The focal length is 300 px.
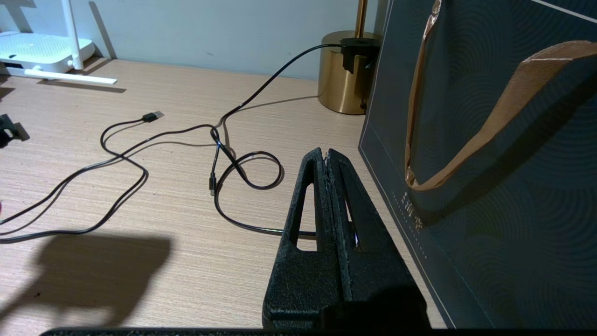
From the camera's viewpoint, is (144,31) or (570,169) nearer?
(570,169)

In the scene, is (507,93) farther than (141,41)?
No

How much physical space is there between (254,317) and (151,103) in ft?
1.413

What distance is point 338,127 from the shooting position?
20.09 inches

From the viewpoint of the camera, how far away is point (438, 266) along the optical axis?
0.943 ft

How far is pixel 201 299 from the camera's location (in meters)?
0.287

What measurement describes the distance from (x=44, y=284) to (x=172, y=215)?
0.132 meters

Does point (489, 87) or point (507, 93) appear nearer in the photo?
point (507, 93)

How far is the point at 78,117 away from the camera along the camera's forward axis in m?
0.502

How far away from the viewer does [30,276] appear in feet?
0.976

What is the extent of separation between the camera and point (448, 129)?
0.251 meters

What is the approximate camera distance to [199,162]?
0.432 m

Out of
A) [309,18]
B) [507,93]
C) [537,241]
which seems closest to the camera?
[507,93]

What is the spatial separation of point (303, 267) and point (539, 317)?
200 millimetres

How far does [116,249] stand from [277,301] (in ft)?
1.060

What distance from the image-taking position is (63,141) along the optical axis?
457mm

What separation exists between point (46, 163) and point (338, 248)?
0.499 meters

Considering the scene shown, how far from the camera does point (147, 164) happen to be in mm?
426

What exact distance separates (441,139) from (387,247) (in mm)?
212

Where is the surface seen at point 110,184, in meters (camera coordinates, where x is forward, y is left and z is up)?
(0.396, 0.248, -0.020)

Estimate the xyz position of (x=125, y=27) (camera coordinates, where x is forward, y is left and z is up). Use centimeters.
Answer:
(63.5, 36.6, 29.8)

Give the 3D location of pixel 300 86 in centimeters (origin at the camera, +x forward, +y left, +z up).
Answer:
(60.9, -0.4, 16.6)

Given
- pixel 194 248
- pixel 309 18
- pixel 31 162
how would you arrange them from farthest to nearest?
pixel 309 18 > pixel 31 162 > pixel 194 248
